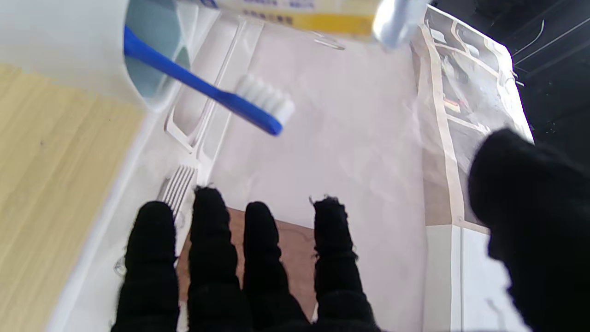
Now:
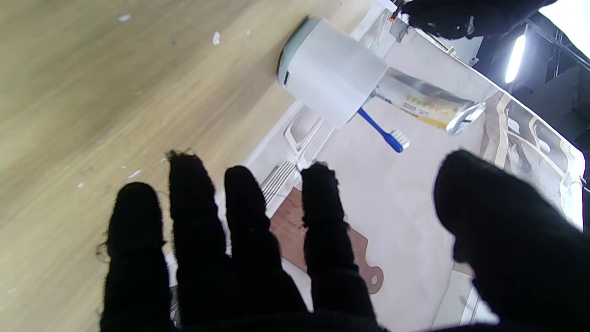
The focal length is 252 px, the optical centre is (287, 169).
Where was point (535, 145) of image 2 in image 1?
[464, 51]
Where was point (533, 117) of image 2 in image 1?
[453, 21]
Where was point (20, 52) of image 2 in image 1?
out of view
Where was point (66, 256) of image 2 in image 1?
out of view
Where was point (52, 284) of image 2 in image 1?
out of view
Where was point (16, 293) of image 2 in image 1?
out of view
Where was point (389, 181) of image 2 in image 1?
[327, 145]
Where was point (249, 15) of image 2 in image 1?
out of view
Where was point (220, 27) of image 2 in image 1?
out of view
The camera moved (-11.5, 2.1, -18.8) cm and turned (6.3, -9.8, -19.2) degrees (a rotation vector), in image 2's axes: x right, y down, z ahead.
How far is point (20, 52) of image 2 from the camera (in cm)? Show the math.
In image 1: out of view, so can't triangulate
Depth by eye ≈ 7.5 cm
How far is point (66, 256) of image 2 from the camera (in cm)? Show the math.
In image 1: out of view, so can't triangulate
Depth by eye ≈ 17.5 cm
